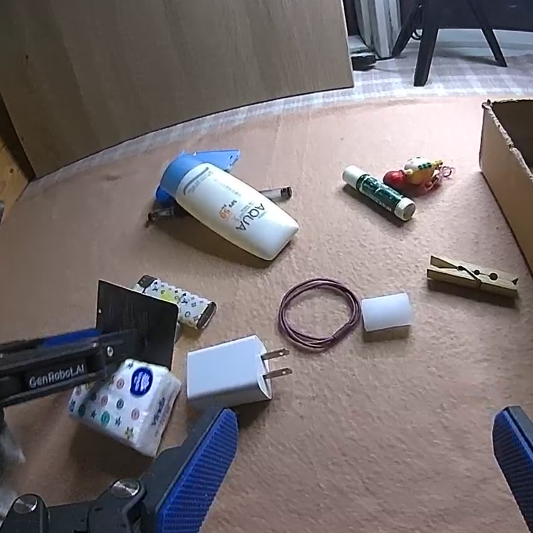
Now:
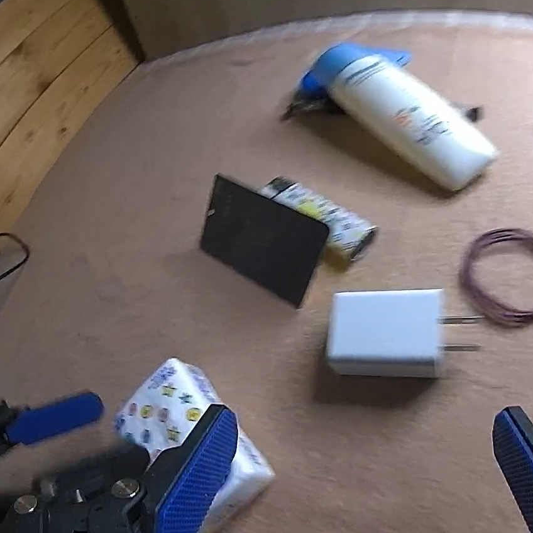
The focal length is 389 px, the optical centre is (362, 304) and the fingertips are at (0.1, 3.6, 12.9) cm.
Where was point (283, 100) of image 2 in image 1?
[144, 210]
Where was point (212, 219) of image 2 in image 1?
[100, 317]
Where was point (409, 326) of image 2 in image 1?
[239, 364]
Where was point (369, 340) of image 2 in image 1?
[212, 381]
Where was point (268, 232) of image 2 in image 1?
[139, 320]
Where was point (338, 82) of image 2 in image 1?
[179, 191]
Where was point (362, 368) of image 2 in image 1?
[212, 402]
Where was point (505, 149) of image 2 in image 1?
[311, 217]
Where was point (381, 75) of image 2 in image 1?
[209, 179]
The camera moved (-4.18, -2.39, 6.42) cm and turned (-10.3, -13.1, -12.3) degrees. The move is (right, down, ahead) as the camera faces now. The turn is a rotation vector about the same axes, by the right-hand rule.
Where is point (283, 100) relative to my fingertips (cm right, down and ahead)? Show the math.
In image 1: (144, 210)
Lens distortion: too large to triangulate
Depth by eye ≈ 28.5 cm
Right of the camera ≈ -6.5 cm
Down from the camera ≈ -16.8 cm
Offset = (right, down, depth) − fingertips = (-6.5, -16.8, 28.5) − (0.1, 3.6, 12.9) = (-6.6, -20.4, 15.6) cm
Between the fingers? no
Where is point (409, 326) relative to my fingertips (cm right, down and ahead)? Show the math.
In image 1: (239, 364)
Lens distortion: too large to triangulate
Depth by eye ≈ 15.5 cm
Right of the camera = (x − centre x) × depth / focal length = (409 − 362) × 15.5 / 389 = 1.9 cm
Down from the camera = (y − centre y) × depth / focal length = (326 − 304) × 15.5 / 389 = 0.9 cm
Offset = (right, down, depth) − fingertips = (1.9, 0.9, 15.5) − (0.1, 3.6, 12.9) = (1.8, -2.7, 2.6) cm
Between the fingers? no
